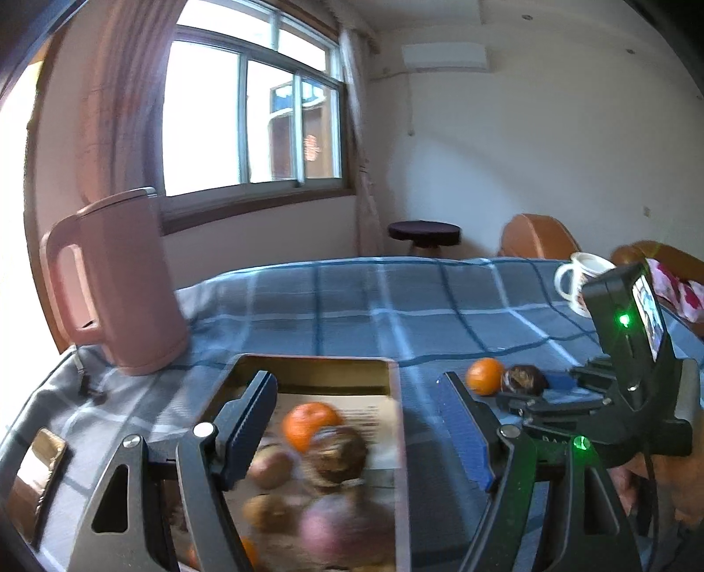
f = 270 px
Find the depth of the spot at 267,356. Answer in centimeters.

The camera is 23.7 cm from the spot at 267,356.

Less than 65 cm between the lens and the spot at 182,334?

Yes

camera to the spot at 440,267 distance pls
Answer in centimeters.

It's 44.3 cm away.

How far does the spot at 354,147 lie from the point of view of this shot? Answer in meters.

Around 2.237 m.

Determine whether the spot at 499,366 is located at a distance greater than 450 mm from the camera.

No

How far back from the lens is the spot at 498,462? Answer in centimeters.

I'd say 5.8 cm.

